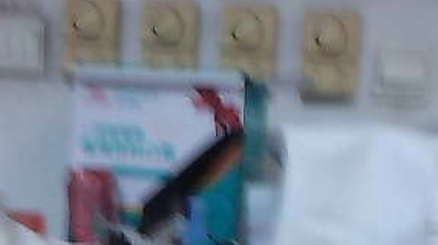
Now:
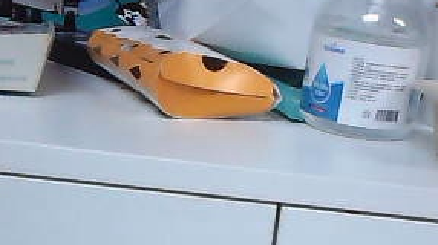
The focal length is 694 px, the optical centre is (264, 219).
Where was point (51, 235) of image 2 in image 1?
out of view
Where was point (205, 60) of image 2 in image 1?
out of view
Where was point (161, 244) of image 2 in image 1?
out of view
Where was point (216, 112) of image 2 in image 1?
out of view
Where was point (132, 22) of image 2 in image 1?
out of view
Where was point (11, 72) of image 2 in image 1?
out of view
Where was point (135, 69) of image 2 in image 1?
out of view
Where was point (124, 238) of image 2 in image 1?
out of view
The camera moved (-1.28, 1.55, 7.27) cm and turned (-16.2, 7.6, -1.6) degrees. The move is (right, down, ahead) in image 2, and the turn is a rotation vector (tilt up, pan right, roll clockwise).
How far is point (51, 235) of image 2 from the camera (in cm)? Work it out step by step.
Same point in image 1: out of view, so can't triangulate
Depth ≈ 40.4 cm
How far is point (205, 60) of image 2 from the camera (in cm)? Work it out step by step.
Same point in image 1: out of view, so can't triangulate
Depth ≈ 47.1 cm
